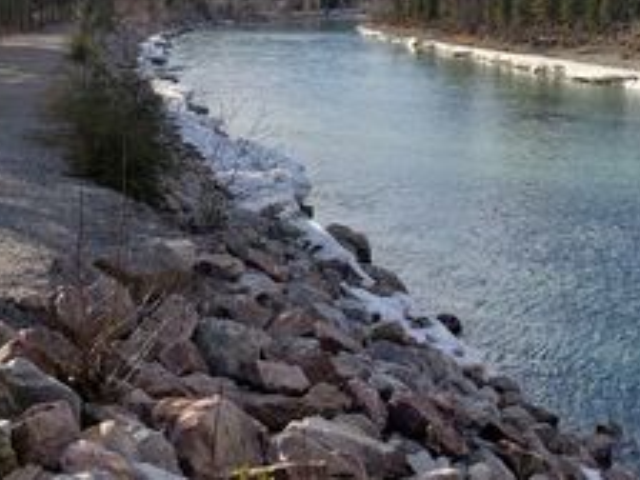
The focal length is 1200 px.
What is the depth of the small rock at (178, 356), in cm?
885.9
